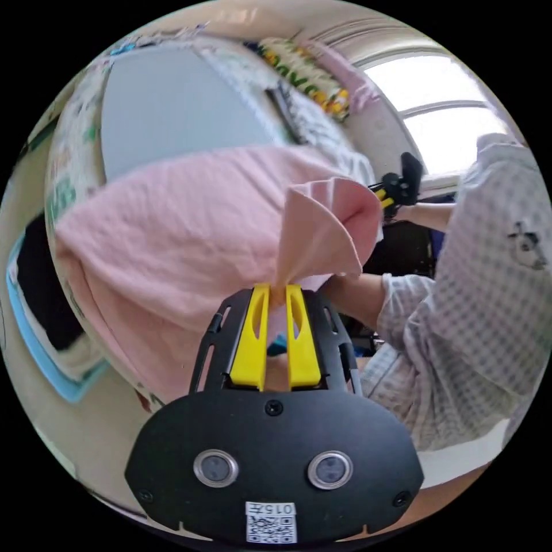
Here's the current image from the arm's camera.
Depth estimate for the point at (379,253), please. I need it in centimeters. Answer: Close to 106.7 centimeters.
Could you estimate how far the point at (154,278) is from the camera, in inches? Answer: The depth is 7.2 inches.
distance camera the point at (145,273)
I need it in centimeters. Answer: Roughly 17.6 centimeters from the viewpoint.
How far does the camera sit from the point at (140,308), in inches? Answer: 6.7 inches from the camera.
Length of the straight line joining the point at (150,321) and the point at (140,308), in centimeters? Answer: Somewhere around 2.3 centimeters.
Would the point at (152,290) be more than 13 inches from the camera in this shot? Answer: no
